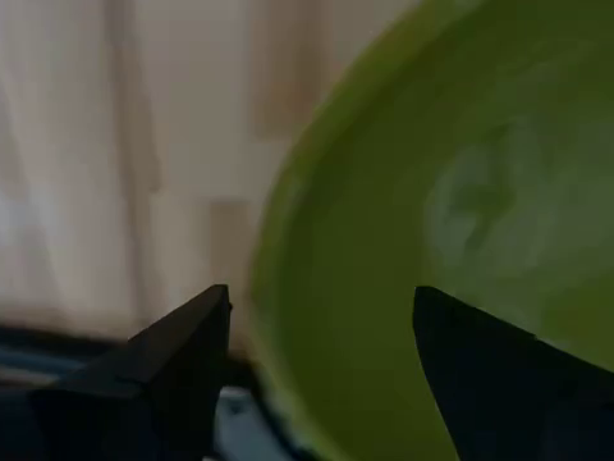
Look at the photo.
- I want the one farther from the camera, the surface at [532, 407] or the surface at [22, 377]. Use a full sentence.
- Comparing the surface at [22, 377] and the surface at [532, 407], the more distant object is the surface at [22, 377].
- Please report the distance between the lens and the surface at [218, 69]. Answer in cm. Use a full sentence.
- Measured from the camera, the surface at [218, 69] is 16.3 centimetres away.
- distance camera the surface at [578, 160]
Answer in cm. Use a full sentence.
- From where the picture was taken, the surface at [578, 160] is about 15.5 centimetres away.
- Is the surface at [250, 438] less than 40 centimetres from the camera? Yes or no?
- yes
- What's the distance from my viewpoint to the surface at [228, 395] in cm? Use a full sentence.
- The camera is separated from the surface at [228, 395] by 22.7 centimetres.
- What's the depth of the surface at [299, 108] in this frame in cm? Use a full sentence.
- In camera coordinates, the surface at [299, 108] has a depth of 16.6 centimetres.
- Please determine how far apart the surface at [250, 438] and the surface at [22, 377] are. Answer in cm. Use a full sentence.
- The direct distance between the surface at [250, 438] and the surface at [22, 377] works out to 15.3 centimetres.
